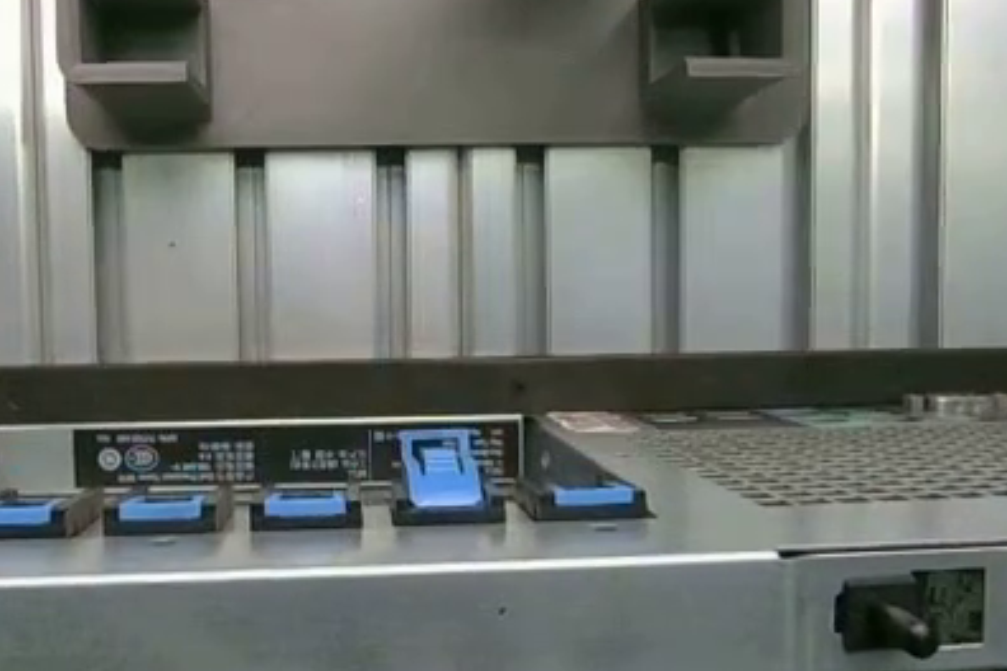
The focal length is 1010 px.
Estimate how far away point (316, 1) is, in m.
0.278
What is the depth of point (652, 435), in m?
0.231
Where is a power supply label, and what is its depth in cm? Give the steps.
Pixel: (186, 451)
Opposite edges: (74, 458), (517, 450)
Size in the image = sqrt((517 - 74)**2 + (458 - 450)**2) = 443 px
True size ~ 11.8 cm
Distance = focal length * true size / size in the image = 1010 * 11.8 / 443 = 26.9 cm
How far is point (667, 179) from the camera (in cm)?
29.1
